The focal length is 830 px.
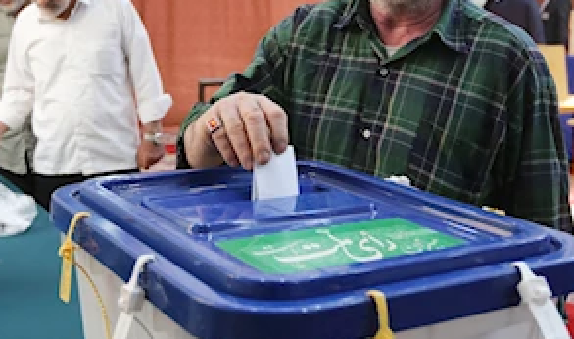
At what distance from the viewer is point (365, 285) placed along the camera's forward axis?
0.58 m

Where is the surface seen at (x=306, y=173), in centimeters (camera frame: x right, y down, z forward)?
(2, 0, 100)

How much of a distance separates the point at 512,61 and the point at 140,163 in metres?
2.09

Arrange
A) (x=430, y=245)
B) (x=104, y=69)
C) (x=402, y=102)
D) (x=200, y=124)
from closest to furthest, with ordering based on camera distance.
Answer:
(x=430, y=245), (x=200, y=124), (x=402, y=102), (x=104, y=69)

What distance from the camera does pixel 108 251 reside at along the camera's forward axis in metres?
0.69

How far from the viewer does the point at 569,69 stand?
6017mm

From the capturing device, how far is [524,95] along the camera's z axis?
3.77ft

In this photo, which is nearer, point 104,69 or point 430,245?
point 430,245

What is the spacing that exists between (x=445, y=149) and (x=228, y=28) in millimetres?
5832

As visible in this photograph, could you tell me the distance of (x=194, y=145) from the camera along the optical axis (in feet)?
3.24

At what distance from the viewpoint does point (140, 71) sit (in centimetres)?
289

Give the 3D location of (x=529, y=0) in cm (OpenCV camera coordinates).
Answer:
(197, -138, 691)

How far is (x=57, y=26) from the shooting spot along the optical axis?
2790 millimetres

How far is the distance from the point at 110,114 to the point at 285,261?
7.64 feet

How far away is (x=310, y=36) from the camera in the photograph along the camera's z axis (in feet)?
4.30

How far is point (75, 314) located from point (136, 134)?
1459 millimetres

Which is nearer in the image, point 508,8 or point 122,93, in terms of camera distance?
point 122,93

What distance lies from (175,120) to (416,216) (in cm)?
631

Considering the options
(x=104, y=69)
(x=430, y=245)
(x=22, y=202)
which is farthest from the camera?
(x=104, y=69)

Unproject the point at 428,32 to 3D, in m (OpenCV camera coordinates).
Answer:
(0.20, -0.20, 1.21)

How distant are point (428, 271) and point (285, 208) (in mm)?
219

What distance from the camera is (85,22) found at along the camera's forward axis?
9.14 feet

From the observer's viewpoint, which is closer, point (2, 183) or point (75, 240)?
point (75, 240)
